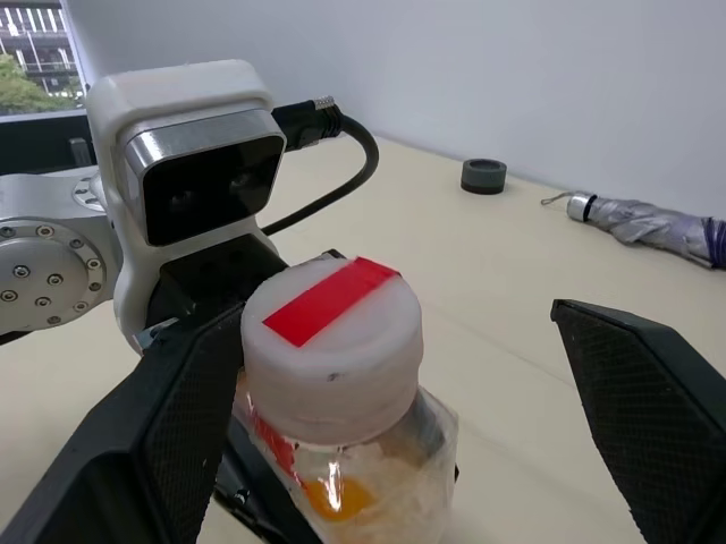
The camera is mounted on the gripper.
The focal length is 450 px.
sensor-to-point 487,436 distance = 28.6 cm.
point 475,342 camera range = 36.4 cm.
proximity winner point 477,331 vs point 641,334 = Point 641,334.
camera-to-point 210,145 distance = 11.7 cm.
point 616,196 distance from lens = 60.1 cm.
